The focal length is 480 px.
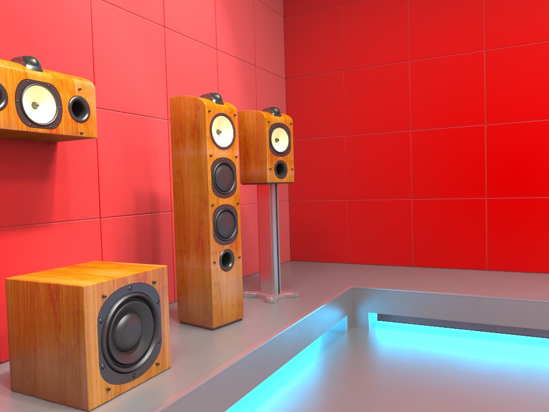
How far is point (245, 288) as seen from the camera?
9.57 feet

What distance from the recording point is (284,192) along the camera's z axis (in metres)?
3.87

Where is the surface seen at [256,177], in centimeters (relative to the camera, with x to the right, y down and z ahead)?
(-10, -16, 258)

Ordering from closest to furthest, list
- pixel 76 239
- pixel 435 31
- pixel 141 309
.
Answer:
pixel 141 309, pixel 76 239, pixel 435 31

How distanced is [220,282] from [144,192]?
670 mm

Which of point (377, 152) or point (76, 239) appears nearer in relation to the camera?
point (76, 239)

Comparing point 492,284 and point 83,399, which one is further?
point 492,284

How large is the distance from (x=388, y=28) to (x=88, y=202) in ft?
8.28

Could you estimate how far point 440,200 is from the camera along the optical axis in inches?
134

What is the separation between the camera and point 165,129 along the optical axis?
257cm

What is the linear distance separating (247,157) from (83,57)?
956mm

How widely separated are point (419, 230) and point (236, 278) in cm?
178

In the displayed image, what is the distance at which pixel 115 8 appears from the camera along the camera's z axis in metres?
2.26

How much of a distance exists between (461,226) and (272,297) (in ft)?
5.15

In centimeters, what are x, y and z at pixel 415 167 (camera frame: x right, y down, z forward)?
(103, -28, 346)

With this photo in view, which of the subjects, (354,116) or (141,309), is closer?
(141,309)

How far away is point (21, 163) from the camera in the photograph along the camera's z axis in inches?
71.9

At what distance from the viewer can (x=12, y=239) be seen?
70.5 inches

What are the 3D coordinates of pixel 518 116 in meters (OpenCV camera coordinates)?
(1.61, -0.59, 3.14)

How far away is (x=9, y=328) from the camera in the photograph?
149 centimetres

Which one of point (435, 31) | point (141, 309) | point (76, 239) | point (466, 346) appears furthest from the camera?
point (435, 31)

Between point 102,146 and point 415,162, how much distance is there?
2.22 m

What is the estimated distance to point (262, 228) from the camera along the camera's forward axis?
2.67 meters
